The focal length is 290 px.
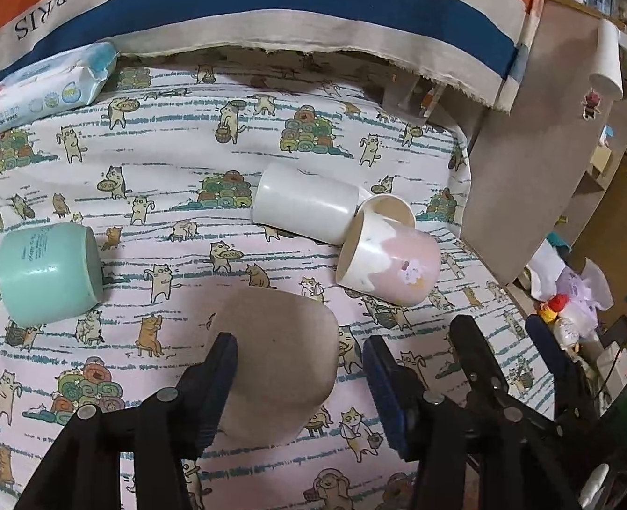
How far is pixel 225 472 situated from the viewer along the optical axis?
0.504ft

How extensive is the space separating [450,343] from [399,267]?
0.121 m

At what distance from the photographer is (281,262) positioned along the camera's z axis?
1.059 ft

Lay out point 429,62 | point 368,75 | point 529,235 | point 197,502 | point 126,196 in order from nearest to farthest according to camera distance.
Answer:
1. point 197,502
2. point 429,62
3. point 126,196
4. point 529,235
5. point 368,75

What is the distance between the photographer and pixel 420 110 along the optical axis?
14.06 inches

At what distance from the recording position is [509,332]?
0.326 m

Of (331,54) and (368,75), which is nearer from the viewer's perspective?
(331,54)

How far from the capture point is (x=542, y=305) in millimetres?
370

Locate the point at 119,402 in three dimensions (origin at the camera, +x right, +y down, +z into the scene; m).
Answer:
(-0.152, 0.115, 0.167)

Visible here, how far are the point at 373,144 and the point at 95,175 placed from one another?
0.376 m

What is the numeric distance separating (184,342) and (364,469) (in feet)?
0.606

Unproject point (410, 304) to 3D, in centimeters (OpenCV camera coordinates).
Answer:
(10.2, 5.1, 28.7)

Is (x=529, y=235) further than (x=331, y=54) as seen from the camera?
No

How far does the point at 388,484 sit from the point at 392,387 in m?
0.165

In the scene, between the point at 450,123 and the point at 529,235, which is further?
the point at 450,123

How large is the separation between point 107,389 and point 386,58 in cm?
48.3

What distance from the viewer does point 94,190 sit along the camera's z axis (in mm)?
281

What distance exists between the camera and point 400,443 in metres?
0.068

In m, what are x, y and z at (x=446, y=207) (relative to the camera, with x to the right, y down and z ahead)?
(0.258, -0.094, 0.511)

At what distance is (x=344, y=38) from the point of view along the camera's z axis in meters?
0.269

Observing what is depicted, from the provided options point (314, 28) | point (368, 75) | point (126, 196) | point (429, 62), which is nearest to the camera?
point (314, 28)

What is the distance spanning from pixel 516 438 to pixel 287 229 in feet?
1.047

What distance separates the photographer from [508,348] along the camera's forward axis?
30.3cm
